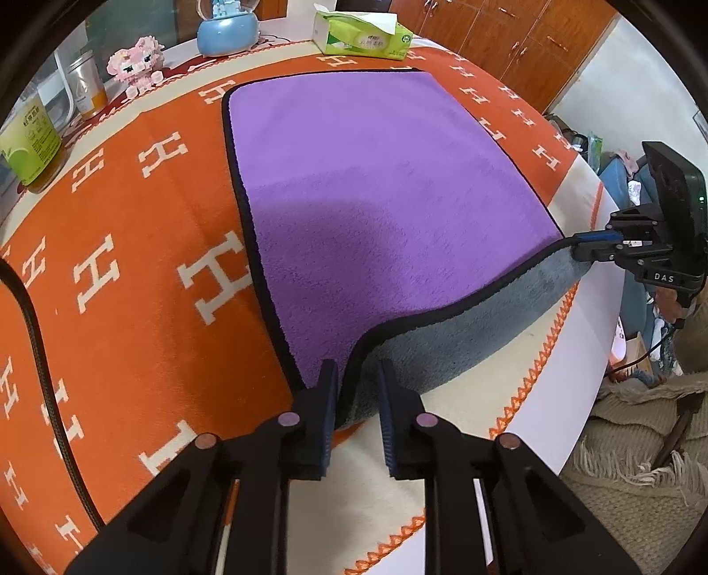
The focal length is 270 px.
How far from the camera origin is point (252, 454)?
63 mm

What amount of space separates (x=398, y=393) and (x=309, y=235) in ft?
0.361

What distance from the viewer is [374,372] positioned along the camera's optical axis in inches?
5.19

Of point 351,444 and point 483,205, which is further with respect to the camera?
point 483,205

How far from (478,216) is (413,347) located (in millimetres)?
133

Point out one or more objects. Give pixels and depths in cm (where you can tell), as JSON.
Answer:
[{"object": "tissue pack", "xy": [363, 32]}, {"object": "orange blanket", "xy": [132, 247], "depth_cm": 14.3}]

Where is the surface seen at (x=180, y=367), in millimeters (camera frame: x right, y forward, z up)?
(-97, 129, -38)

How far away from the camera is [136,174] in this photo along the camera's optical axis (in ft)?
0.532

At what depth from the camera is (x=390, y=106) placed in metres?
0.233

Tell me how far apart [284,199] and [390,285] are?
90 mm

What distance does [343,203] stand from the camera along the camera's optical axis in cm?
17.8

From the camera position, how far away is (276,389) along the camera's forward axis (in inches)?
5.36

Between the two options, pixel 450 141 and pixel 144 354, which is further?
pixel 450 141

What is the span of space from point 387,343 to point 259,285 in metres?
0.078

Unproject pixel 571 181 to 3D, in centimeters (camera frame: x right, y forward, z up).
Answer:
(33.9, 28.8, 18.4)

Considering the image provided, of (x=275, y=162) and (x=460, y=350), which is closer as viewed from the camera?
(x=460, y=350)

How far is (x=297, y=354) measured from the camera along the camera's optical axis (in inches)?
5.53

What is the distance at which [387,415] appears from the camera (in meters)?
0.089
